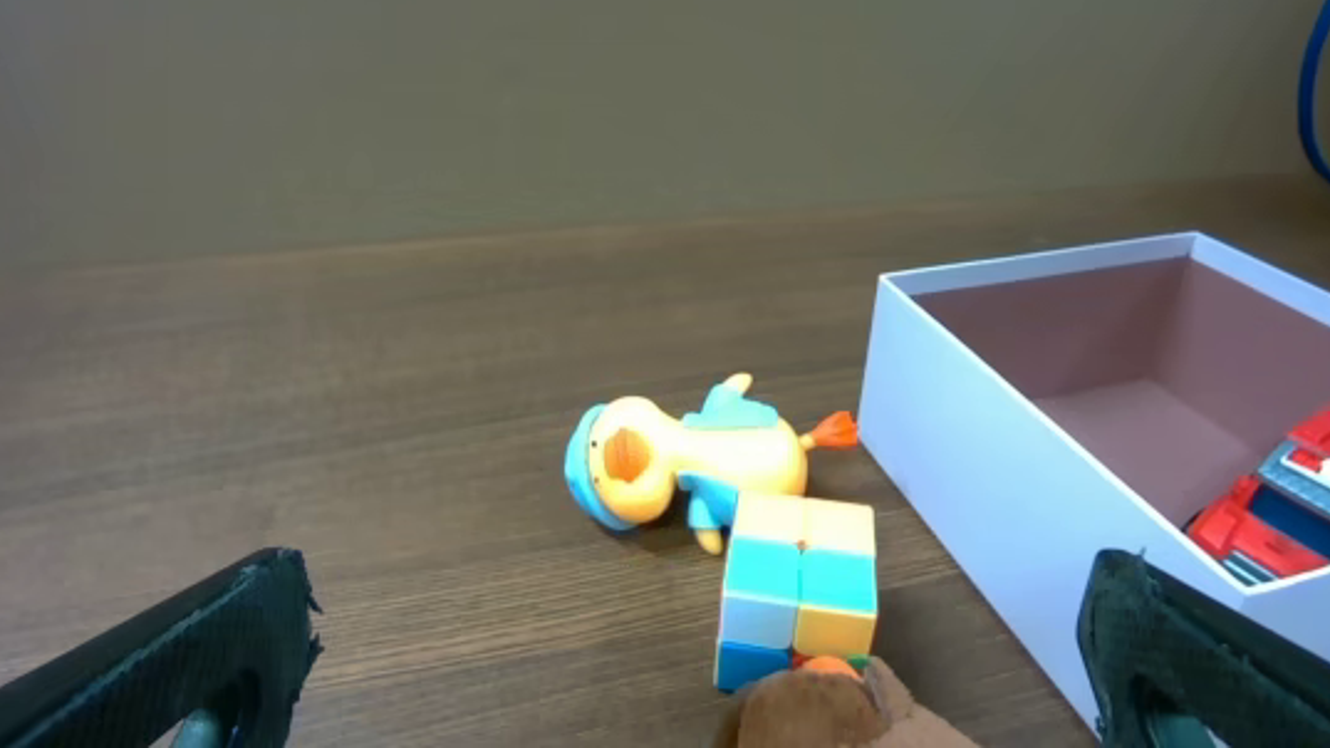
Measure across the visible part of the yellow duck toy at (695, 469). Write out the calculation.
Real size ~ 12.2 cm
Endpoints: (574, 494), (856, 438)
Apparent size = sqrt((856 - 574)**2 + (494 - 438)**2) = 288 px
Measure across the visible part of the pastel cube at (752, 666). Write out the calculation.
Real size ~ 2.4 cm
Endpoints: (717, 666), (788, 666)
Apparent size = 788 - 717 = 71 px
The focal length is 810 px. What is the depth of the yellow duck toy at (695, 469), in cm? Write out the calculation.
Distance = focal length * real size / apparent size = 810 * 12.2 / 288 = 34.3 cm
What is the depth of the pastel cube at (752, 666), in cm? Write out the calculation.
Distance = focal length * real size / apparent size = 810 * 2.4 / 71 = 27.4 cm
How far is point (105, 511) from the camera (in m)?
0.347
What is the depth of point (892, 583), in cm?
32.2
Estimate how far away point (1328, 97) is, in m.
0.761
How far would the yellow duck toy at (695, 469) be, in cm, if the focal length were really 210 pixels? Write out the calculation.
Distance = focal length * real size / apparent size = 210 * 12.2 / 288 = 8.9 cm
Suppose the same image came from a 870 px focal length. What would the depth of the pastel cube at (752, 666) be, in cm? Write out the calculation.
Distance = focal length * real size / apparent size = 870 * 2.4 / 71 = 29.4 cm
